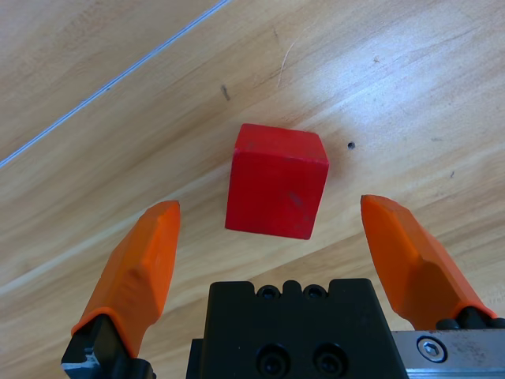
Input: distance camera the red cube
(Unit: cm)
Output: It's 13.0 centimetres away.
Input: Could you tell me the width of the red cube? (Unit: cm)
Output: About 3.9 centimetres.
